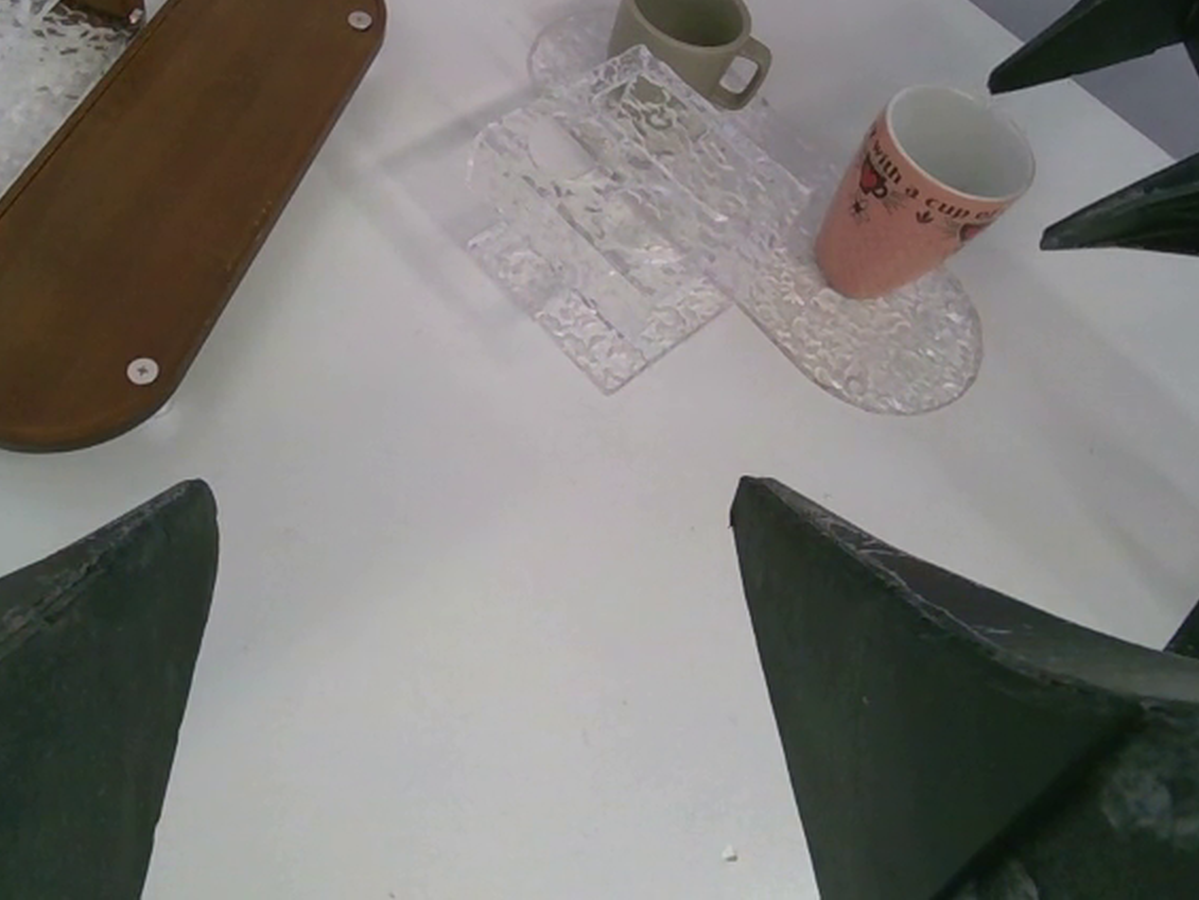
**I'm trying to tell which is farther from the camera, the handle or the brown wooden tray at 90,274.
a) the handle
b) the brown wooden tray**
a

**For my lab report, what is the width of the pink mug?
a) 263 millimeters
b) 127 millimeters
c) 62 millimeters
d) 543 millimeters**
c

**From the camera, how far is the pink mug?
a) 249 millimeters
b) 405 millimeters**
b

